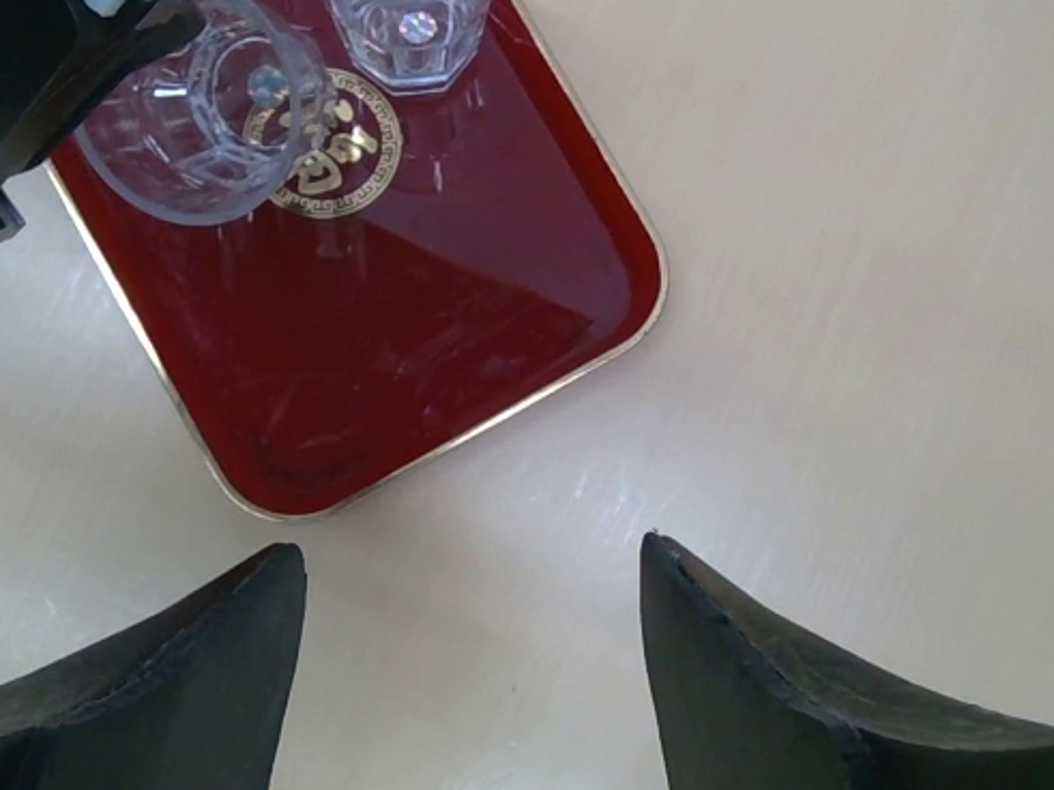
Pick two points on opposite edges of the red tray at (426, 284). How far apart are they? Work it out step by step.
True size ≈ 16.7 cm
Edges: (129, 319), (558, 79)
Size in pixels = √((558 − 129)² + (319 − 79)²) = 492 px
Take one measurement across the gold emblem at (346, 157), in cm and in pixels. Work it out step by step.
True size ≈ 5.2 cm
Edges: (320, 217), (378, 88)
Size in pixels = √((378 − 320)² + (217 − 88)²) = 141 px
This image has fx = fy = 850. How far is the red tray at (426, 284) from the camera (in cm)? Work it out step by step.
Depth = focal length × true size / size in pixels = 850 × 16.7 / 492 = 28.9 cm
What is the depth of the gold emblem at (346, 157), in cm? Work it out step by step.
Depth = focal length × true size / size in pixels = 850 × 5.2 / 141 = 31.3 cm
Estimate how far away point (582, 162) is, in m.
0.299
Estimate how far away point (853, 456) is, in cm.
30.4
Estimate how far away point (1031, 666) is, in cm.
30.2
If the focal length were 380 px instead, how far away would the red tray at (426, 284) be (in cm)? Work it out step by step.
Depth = focal length × true size / size in pixels = 380 × 16.7 / 492 = 12.9 cm
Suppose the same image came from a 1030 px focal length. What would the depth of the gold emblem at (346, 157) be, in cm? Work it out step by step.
Depth = focal length × true size / size in pixels = 1030 × 5.2 / 141 = 38.0 cm
